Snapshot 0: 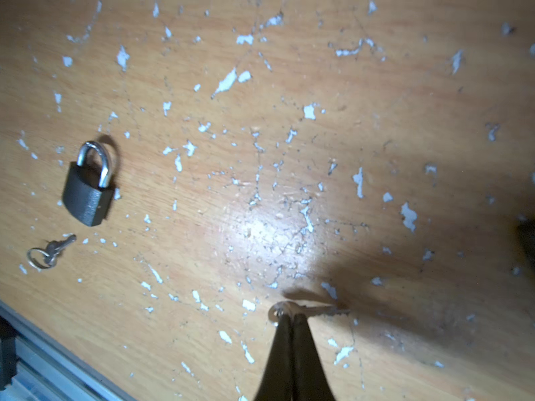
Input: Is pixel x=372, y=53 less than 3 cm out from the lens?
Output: No.
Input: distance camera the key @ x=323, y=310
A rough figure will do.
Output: 11 cm.
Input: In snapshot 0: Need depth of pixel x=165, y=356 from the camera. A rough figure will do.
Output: 17 cm.
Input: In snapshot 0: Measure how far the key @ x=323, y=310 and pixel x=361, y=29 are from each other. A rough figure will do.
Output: 12 cm.
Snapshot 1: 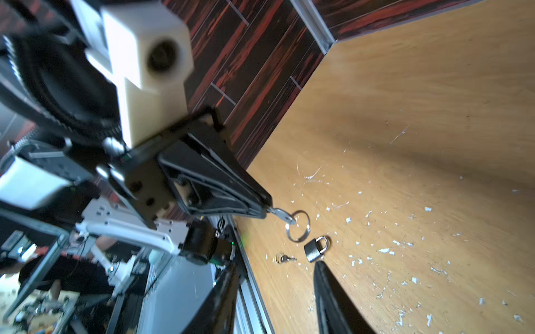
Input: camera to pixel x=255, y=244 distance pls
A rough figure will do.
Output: 49 cm.
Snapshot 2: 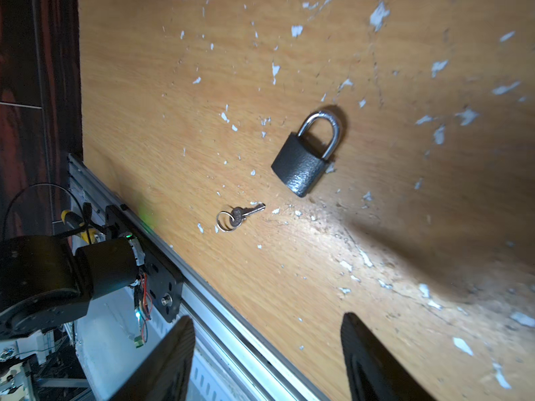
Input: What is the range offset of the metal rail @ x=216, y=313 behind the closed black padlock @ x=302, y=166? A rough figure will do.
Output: 10 cm.
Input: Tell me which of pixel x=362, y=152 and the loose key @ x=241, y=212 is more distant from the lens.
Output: The loose key @ x=241, y=212.
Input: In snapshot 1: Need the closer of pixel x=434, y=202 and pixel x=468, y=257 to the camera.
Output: Pixel x=468, y=257.
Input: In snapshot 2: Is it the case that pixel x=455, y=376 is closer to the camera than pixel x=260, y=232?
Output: Yes.
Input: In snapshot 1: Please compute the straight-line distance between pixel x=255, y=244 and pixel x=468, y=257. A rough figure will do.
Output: 40 cm.
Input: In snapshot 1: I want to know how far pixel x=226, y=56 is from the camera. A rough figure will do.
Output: 65 cm.
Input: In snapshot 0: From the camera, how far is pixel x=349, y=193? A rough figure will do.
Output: 10 cm.
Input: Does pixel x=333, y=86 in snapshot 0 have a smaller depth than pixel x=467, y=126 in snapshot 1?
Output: Yes.
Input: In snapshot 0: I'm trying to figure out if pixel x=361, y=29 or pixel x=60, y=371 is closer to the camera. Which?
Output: Pixel x=361, y=29.
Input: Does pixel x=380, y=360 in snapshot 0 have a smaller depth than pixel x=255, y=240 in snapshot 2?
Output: Yes.
